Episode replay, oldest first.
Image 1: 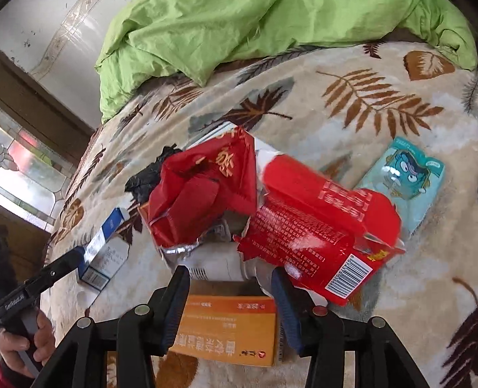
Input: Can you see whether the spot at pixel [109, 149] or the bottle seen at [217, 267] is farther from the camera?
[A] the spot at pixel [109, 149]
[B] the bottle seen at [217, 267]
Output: [A] the spot at pixel [109, 149]
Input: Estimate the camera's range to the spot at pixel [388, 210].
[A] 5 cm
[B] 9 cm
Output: [B] 9 cm
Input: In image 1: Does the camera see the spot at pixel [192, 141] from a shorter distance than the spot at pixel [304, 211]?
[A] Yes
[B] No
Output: [B] No
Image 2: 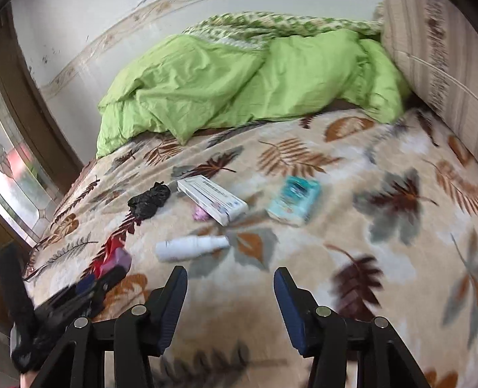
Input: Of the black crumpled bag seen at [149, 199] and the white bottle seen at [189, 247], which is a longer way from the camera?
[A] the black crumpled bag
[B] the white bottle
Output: [A] the black crumpled bag
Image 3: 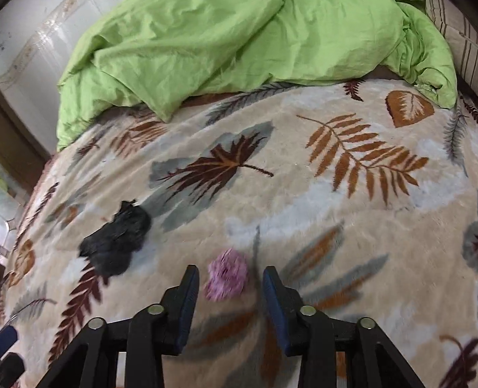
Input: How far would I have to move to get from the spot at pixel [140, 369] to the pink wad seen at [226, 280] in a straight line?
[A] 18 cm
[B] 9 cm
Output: [B] 9 cm
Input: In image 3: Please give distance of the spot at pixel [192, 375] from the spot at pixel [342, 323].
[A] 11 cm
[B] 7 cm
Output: [A] 11 cm
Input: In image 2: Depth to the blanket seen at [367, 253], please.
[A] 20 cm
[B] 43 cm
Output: [A] 20 cm
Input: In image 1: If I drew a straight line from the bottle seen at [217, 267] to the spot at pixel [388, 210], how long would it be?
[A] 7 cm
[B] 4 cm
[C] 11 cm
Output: [C] 11 cm
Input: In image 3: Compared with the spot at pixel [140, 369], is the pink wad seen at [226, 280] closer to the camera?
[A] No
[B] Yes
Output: [A] No
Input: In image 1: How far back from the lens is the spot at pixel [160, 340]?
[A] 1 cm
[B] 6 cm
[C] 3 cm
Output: [B] 6 cm
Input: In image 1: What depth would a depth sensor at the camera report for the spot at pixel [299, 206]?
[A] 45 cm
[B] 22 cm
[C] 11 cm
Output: [C] 11 cm
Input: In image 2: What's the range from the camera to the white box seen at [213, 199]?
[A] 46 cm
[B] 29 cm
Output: [B] 29 cm
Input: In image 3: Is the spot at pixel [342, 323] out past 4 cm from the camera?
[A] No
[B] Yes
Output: [B] Yes
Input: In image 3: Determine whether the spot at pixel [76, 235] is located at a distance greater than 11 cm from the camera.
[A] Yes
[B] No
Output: [A] Yes
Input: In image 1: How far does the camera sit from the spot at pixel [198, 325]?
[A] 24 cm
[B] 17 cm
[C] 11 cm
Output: [C] 11 cm
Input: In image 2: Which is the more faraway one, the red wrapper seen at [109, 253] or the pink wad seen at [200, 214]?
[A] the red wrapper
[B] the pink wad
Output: [B] the pink wad
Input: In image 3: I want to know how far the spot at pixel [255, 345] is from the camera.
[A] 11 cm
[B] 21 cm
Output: [A] 11 cm
